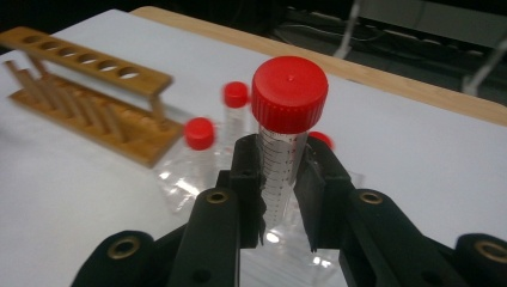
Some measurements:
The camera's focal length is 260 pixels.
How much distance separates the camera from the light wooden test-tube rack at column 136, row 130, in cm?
around 31.5 centimeters
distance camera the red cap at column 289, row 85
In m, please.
around 0.061 meters
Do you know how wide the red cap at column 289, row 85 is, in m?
around 0.017 meters
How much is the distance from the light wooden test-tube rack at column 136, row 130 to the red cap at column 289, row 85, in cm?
around 29.5 centimeters
